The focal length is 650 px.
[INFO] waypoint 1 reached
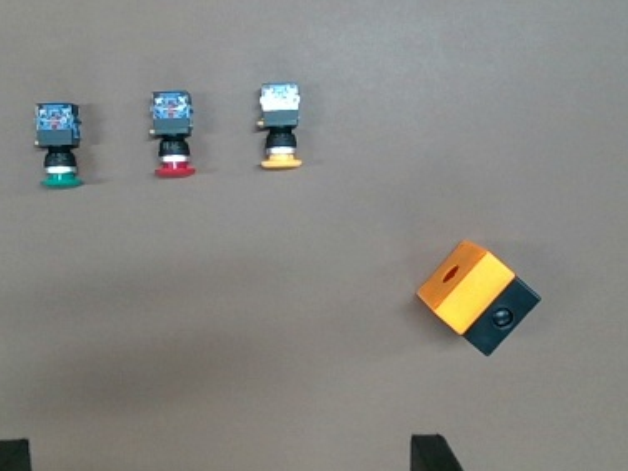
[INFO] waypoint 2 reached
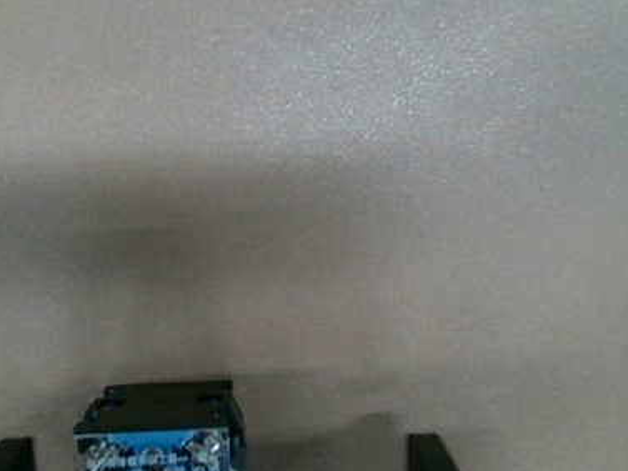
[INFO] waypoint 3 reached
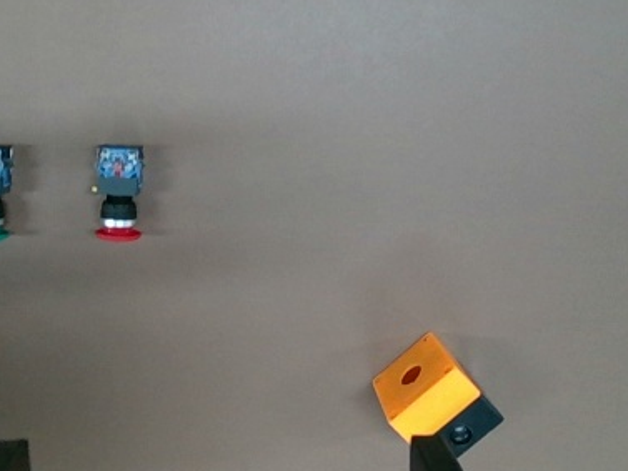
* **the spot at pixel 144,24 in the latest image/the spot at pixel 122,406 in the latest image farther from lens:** spot at pixel 122,406 in the latest image
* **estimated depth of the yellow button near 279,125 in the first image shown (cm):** 59.9
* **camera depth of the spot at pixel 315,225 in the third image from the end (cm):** 63.9
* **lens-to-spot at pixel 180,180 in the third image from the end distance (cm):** 62.4
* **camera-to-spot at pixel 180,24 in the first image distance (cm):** 60.2
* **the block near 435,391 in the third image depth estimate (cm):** 53.0
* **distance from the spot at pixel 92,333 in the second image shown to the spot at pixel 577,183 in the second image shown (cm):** 12.5
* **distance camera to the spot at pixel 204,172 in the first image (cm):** 62.5
